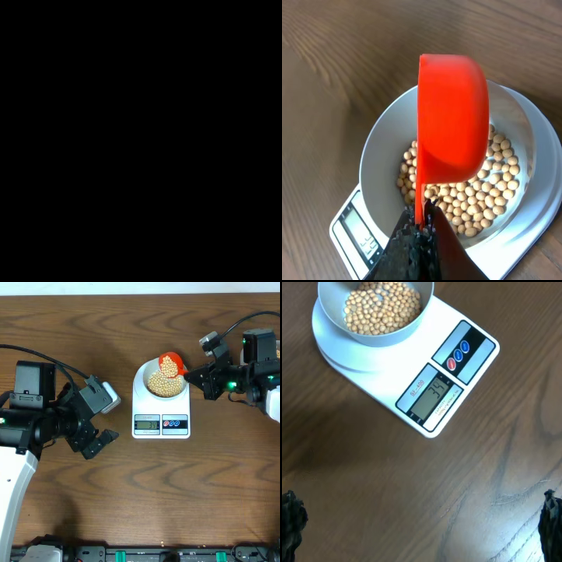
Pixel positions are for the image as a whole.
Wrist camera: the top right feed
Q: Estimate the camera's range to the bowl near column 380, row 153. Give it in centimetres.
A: about 19.7cm
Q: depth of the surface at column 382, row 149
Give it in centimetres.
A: about 19.8cm
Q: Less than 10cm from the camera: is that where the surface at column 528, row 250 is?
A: no
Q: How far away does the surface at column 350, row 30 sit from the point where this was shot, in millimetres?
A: about 436mm
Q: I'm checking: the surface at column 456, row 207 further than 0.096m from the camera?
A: yes
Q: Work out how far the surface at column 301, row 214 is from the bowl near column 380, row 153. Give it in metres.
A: about 0.187m
